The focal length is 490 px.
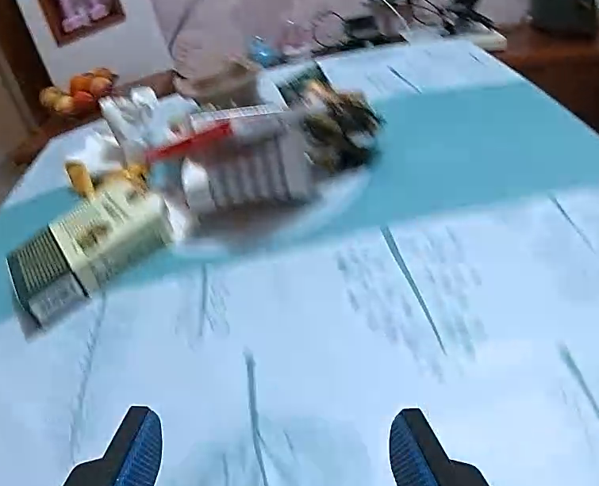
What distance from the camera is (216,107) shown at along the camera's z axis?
0.583 metres

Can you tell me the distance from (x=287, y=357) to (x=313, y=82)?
336 mm

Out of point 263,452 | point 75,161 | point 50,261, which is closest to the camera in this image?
point 263,452

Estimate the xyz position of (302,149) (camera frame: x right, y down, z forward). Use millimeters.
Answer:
(3, -72, 371)

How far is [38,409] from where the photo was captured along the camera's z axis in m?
0.287

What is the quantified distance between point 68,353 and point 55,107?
5.213 feet

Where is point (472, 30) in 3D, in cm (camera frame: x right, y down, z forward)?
(62.9, -78.2, 158.4)

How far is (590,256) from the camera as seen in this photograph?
0.297 metres

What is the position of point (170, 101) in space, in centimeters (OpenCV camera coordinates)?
(-18.6, -21.2, 68.5)

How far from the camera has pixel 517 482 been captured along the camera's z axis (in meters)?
0.198

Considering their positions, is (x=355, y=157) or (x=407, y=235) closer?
(x=407, y=235)

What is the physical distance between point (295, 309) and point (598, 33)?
2067 millimetres

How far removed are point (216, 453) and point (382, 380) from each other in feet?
0.324

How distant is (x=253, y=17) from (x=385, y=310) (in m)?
1.863

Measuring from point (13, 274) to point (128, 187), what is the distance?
133mm

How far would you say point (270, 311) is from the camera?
31.6 cm

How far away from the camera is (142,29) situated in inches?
72.95

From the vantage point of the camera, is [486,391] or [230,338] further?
[230,338]

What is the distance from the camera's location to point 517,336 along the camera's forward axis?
0.860 feet

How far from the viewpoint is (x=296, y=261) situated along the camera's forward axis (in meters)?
0.350

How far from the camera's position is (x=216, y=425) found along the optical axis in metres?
0.256

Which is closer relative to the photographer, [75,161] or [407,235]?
[407,235]

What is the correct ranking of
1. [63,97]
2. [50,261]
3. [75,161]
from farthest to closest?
[63,97]
[75,161]
[50,261]
